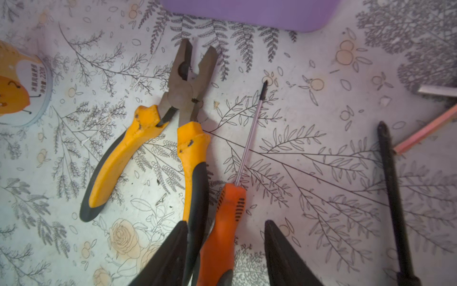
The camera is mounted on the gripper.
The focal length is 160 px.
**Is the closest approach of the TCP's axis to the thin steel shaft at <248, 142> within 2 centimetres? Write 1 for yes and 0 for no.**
0

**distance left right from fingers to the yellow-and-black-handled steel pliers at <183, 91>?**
2.9 centimetres to the left

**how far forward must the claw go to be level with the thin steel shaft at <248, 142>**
4.4 centimetres

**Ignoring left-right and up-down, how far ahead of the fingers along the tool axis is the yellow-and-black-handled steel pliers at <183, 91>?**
5.6 centimetres

